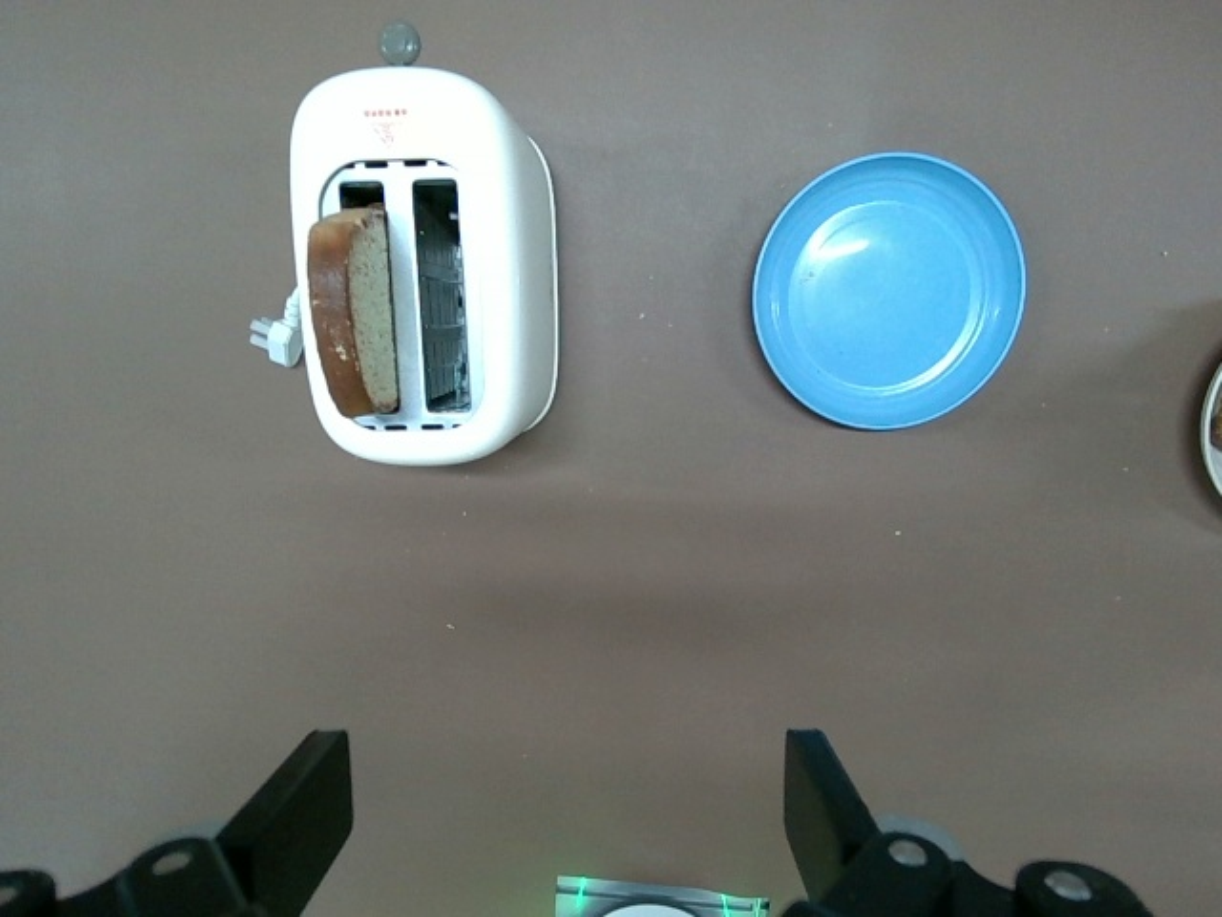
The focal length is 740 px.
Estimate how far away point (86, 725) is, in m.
0.660
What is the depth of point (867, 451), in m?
0.583
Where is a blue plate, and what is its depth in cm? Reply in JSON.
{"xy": [888, 272], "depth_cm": 54.9}
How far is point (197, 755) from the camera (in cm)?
66.2
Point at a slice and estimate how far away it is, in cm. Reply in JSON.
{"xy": [350, 243], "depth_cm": 35.4}
